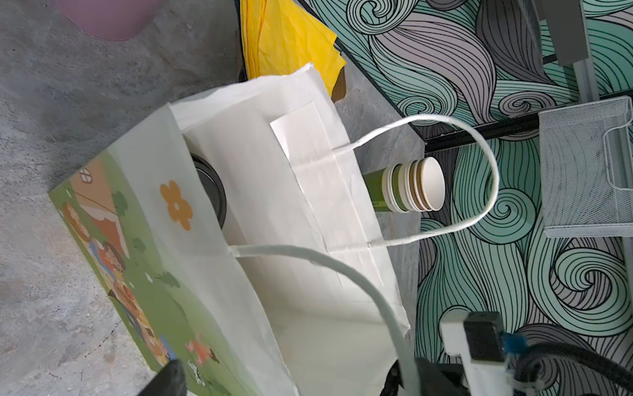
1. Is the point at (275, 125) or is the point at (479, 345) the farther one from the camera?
the point at (479, 345)
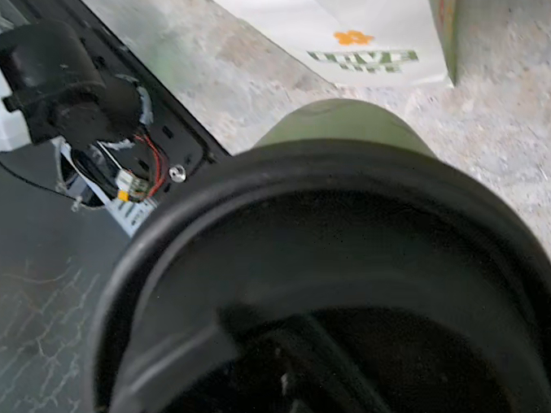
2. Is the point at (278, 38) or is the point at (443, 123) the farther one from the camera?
the point at (443, 123)
